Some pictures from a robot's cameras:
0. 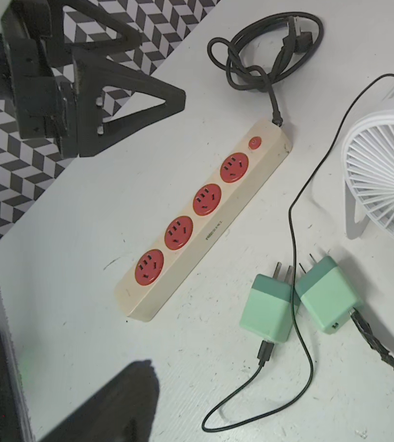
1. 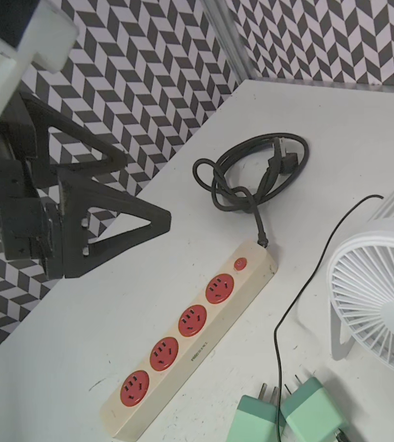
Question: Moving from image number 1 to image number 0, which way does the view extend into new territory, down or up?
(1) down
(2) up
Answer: 1

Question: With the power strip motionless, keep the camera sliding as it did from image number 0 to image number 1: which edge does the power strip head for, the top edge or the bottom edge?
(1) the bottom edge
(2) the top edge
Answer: 1

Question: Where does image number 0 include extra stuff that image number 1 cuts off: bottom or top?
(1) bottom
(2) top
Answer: 1

